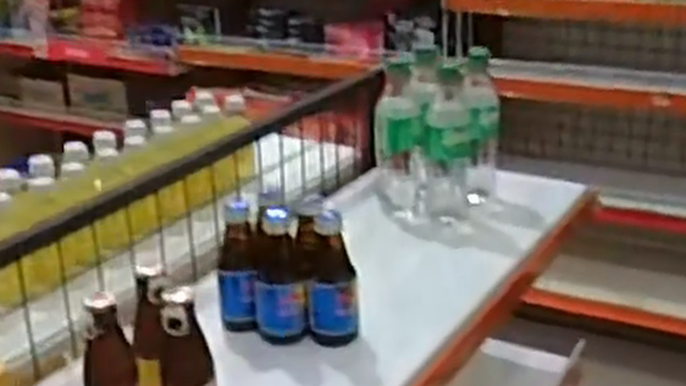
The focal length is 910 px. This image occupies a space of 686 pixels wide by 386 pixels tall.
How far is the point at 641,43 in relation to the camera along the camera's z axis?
2188 mm

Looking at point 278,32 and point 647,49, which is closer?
point 647,49

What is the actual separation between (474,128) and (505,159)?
144.6 centimetres

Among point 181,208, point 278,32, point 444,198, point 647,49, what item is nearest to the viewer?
point 181,208

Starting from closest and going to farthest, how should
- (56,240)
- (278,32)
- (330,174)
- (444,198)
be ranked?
(56,240) < (444,198) < (330,174) < (278,32)

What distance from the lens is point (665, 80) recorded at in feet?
6.840

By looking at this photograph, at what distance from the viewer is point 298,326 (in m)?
0.919

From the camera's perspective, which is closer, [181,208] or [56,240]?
[56,240]

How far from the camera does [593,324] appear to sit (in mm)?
2301

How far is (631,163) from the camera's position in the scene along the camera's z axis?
233.7cm

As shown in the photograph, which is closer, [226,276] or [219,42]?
[226,276]

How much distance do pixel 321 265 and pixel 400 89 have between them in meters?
0.379

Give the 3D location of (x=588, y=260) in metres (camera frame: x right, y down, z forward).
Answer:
(0.681, 0.188, 2.520)

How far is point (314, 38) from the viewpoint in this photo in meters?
2.471

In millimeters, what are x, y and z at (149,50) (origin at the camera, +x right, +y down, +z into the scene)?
(-580, -426, 2770)

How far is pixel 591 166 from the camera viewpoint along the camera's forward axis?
96.01 inches

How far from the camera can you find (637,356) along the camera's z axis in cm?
228.7

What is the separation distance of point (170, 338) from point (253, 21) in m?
1.900

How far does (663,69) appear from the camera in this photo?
2.175m

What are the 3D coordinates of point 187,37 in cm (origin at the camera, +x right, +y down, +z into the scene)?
(-45.6, -45.6, 270.7)

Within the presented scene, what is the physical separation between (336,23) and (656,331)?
1122 millimetres

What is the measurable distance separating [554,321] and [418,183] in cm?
120.7

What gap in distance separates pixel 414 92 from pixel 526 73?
1.289m
